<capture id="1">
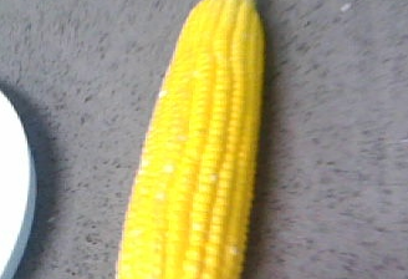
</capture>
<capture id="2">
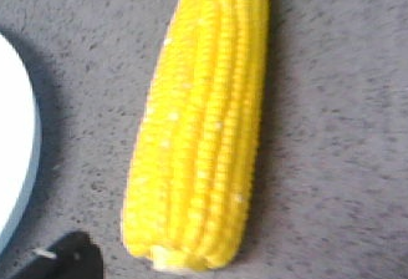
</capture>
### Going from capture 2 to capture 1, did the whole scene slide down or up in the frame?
down

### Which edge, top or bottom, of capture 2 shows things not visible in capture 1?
bottom

